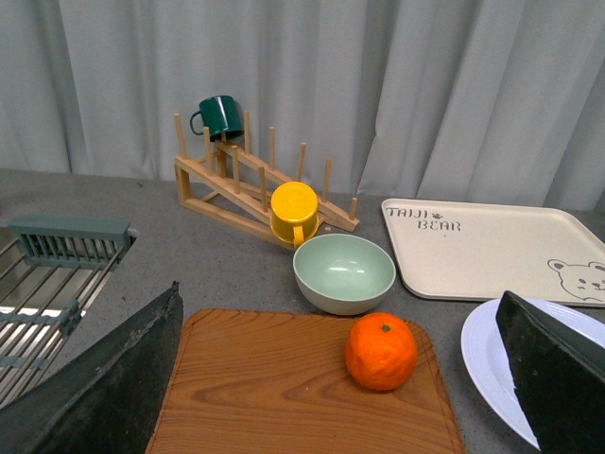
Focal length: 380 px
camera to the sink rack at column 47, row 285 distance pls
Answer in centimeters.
61.3 cm

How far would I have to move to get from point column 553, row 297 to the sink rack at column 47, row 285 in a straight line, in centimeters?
79.4 cm

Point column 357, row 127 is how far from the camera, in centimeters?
72.5 cm

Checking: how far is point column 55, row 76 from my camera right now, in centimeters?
71.4 cm

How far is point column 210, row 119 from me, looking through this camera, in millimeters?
691 mm

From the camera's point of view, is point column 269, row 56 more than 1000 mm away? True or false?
False

